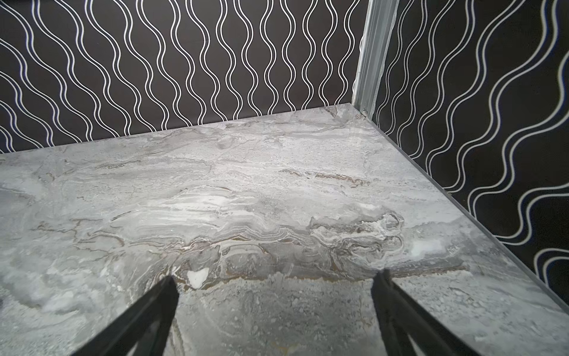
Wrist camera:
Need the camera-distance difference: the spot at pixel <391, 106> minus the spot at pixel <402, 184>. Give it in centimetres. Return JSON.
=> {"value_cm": 14.0}
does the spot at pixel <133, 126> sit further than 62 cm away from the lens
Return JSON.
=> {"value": false}
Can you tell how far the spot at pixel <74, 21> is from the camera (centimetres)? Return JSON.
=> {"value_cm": 33.5}
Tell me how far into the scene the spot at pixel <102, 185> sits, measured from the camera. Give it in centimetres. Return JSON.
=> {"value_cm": 30.3}
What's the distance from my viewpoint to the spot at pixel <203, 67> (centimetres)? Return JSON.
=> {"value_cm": 39.8}
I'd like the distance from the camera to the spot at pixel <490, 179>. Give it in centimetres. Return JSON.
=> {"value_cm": 23.8}
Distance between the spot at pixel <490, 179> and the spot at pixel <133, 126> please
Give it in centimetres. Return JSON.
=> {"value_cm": 62.3}
